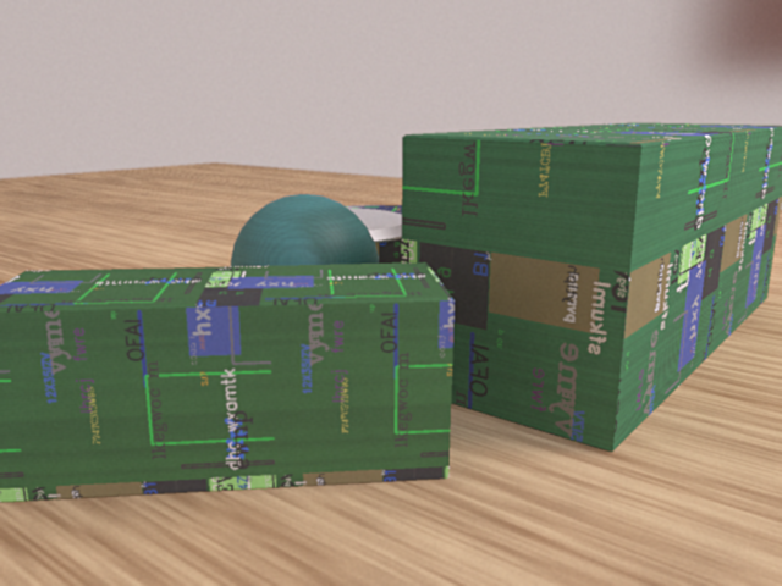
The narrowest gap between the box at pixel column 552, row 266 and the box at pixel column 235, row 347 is 11 mm.
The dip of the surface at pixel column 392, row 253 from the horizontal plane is 90°.
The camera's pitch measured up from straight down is 75°.
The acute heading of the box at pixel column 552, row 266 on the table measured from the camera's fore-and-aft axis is 38°.
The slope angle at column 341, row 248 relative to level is 64°.
